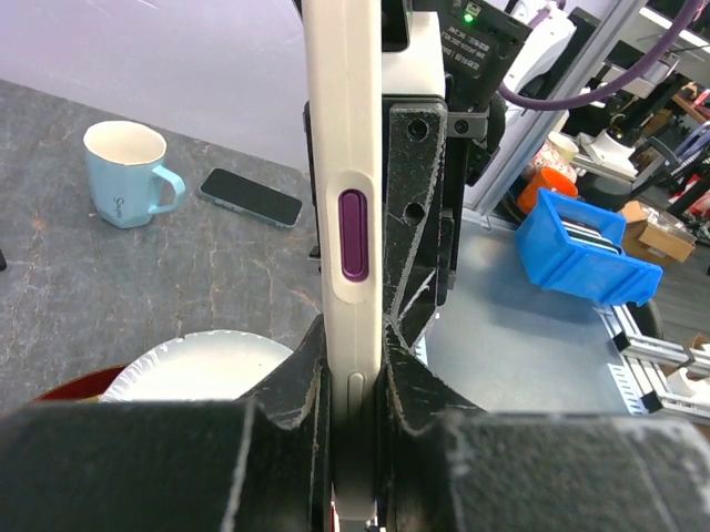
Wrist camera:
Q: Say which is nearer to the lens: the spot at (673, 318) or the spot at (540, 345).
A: the spot at (540, 345)
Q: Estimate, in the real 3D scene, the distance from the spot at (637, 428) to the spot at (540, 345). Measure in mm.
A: 708 millimetres
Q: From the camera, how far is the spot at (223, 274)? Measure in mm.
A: 553 millimetres
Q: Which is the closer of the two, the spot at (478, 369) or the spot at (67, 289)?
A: the spot at (67, 289)
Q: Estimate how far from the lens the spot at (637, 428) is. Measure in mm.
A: 33 millimetres
